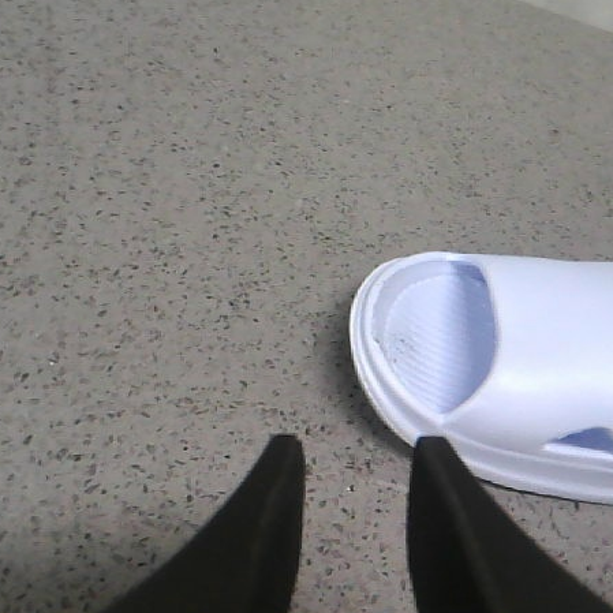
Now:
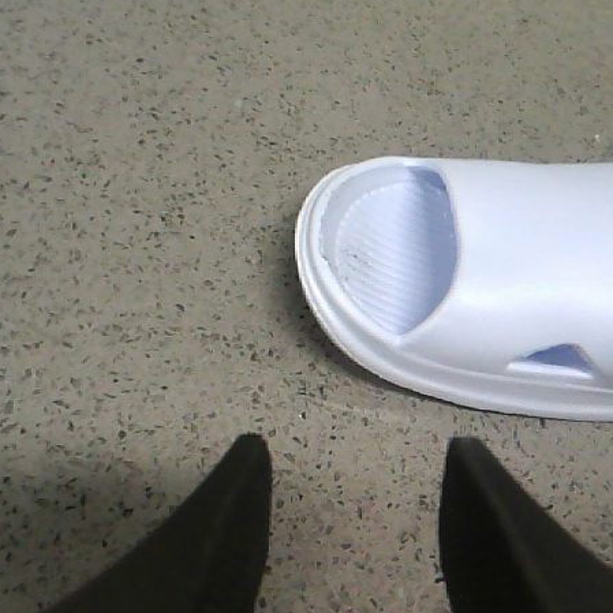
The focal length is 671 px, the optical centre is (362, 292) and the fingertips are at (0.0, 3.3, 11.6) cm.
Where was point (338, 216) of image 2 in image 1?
[388, 304]
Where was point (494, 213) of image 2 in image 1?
[530, 304]
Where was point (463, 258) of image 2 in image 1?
[501, 345]
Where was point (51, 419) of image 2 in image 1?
[128, 482]
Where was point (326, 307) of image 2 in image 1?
[377, 386]
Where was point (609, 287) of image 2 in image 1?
out of view
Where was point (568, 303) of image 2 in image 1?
[599, 389]
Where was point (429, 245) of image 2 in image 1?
[469, 332]
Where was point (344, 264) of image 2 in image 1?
[393, 347]
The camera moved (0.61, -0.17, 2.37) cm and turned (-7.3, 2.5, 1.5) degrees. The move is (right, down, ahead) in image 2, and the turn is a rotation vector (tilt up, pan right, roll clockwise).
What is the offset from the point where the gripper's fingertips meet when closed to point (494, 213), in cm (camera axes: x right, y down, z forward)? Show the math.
In image 1: (530, 304)
Lens distortion: small
Corrected for the turn = (530, 304) rotated by (7.3, -2.5, -1.5) degrees = (499, 214)
Parallax in x = 499 − 494 = 5 px, too small to triangulate
Depth by eye ≈ 22.3 cm
Right of the camera = (x − centre x) × depth ÷ focal length = (494 − 362) × 22.3 ÷ 671 = 4.4 cm
Down from the camera = (y − centre y) × depth ÷ focal length = (213 − 292) × 22.3 ÷ 671 = -2.6 cm
Offset = (right, down, depth) − fingertips = (4.4, -2.6, 22.3) − (0.0, 3.3, 11.6) = (4.4, -5.9, 10.7) cm
If I closed now, would that point be between the fingertips? no
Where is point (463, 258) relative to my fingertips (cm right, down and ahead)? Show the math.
In image 1: (501, 345)
Lens distortion: small
Corrected for the turn = (501, 345) rotated by (7.3, -2.5, -1.5) degrees = (471, 256)
Parallax in x = 471 − 463 = 8 px, too small to triangulate
Depth by eye ≈ 21.1 cm
Right of the camera = (x − centre x) × depth ÷ focal length = (463 − 362) × 21.1 ÷ 671 = 3.2 cm
Down from the camera = (y − centre y) × depth ÷ focal length = (258 − 292) × 21.1 ÷ 671 = -1.1 cm
Offset = (right, down, depth) − fingertips = (3.2, -1.1, 21.1) − (0.0, 3.3, 11.6) = (3.2, -4.4, 9.5) cm
If I closed now, would that point be between the fingertips? no
